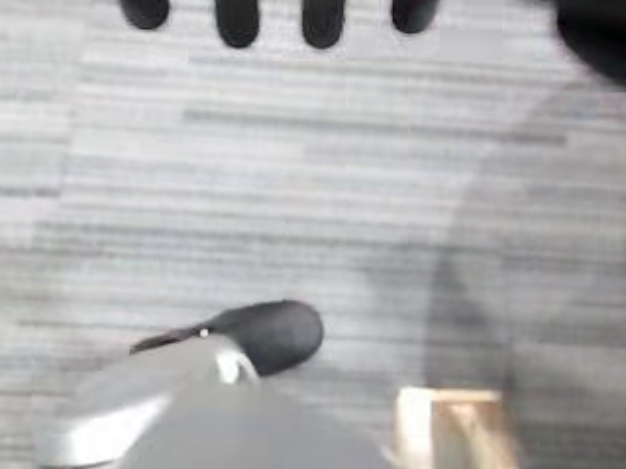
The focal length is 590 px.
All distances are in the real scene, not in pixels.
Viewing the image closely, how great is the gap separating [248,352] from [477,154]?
31.7 centimetres

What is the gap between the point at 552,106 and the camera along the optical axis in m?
0.66

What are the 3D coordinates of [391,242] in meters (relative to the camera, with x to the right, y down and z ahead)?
(0.079, 0.007, 0.605)

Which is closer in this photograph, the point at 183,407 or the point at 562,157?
the point at 183,407

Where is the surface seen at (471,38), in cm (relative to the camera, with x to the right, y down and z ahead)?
(18.3, -22.6, 66.8)

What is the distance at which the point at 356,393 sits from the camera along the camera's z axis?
1.867 feet

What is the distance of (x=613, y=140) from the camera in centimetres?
65.7

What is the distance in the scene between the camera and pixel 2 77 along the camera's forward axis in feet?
1.97

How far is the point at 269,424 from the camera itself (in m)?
0.22

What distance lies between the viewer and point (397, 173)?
2.040 feet

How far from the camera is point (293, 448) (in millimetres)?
196

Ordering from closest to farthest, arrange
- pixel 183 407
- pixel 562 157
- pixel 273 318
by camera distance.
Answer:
pixel 183 407
pixel 273 318
pixel 562 157

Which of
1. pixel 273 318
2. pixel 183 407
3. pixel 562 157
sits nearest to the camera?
pixel 183 407

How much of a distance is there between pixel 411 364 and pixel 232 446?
403 mm

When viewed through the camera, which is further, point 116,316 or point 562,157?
point 562,157

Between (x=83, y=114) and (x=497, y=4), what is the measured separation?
1.592 ft

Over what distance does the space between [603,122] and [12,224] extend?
2.070ft

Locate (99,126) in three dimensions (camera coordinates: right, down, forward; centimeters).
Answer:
(-22.1, -11.2, 59.9)

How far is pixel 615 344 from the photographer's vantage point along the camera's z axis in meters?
0.61

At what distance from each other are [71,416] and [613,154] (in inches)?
23.44

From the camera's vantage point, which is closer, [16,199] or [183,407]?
[183,407]

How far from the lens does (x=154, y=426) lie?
0.24m

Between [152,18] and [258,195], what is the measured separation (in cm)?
45.3
